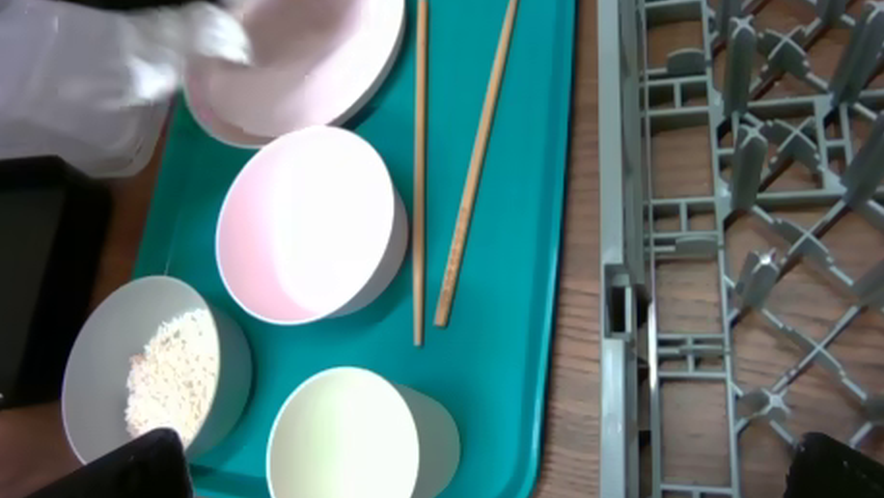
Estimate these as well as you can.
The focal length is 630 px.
Fingers closer to the small white cup seen at (x=363, y=442) or the small white bowl seen at (x=153, y=298)?
(1) the small white cup
(2) the small white bowl
1
If we only count the gripper's forward direction, how far is the pinkish-white dish seen at (x=325, y=12) from the fingertips?
(1) 417mm
(2) 733mm
(3) 238mm
(4) 135mm
1
Does the pinkish-white dish seen at (x=325, y=12) appear on the right-hand side relative to the gripper?
(1) Yes
(2) No
2
Gripper vs the pinkish-white dish seen at (x=325, y=12) in the camera picture: move up or move down to point straight at it?
(1) up
(2) down
1
